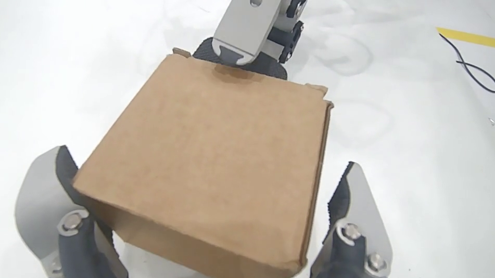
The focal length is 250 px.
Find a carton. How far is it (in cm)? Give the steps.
Pixel: (213, 165)
Edges: (97, 146), (316, 195)
Apparent span = √((316 − 97)² + (195 − 146)²) = 224 px
Actual span ≈ 8.5 cm
Depth = focal length × actual span / apparent span = 250 × 8.5 / 224 = 9.5 cm
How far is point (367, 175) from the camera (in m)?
0.188
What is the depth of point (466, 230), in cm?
16.9
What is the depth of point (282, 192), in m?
0.090
